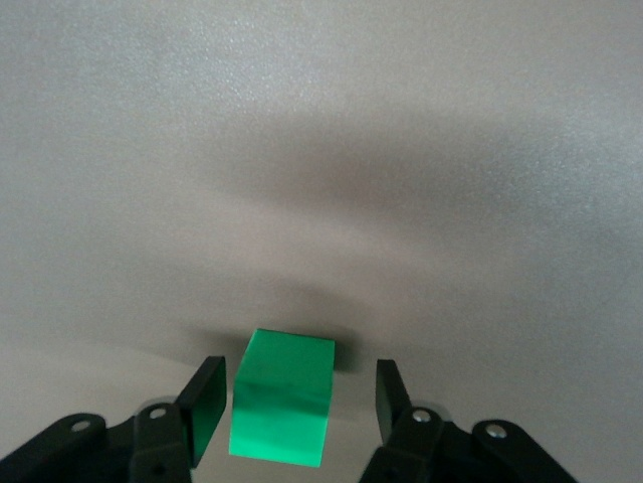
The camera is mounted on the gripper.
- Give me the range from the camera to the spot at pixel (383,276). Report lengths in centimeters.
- 14.4 cm
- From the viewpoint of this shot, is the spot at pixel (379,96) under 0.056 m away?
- no
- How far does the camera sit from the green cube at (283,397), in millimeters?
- 126 mm
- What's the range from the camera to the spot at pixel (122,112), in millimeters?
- 134 mm
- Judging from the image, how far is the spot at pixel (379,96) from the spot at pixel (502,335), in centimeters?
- 9.9 cm
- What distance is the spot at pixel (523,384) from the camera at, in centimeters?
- 15.2 cm
